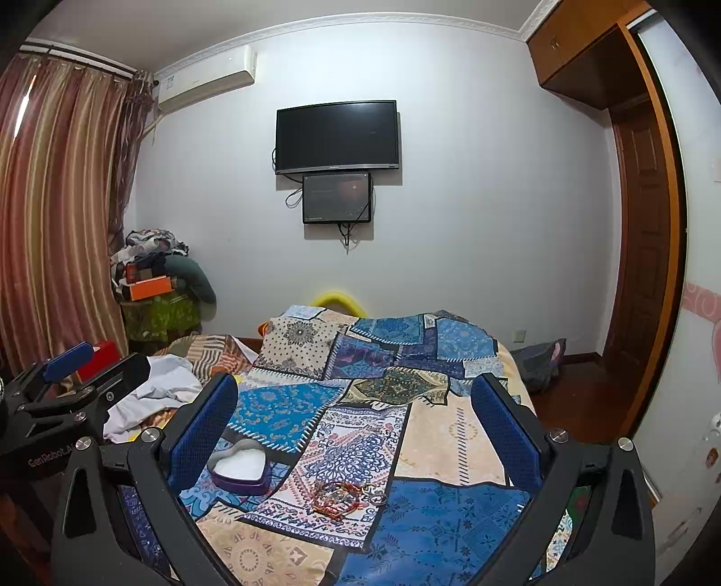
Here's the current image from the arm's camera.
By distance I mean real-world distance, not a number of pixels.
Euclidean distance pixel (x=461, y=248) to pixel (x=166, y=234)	6.2 ft
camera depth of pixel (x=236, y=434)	1.4 ft
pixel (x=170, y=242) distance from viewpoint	5.0 ft
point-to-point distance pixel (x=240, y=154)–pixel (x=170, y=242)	2.4 ft
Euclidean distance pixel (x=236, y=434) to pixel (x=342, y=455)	0.7 ft
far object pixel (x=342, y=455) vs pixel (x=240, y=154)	pixel (x=240, y=154)
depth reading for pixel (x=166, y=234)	5.0 ft
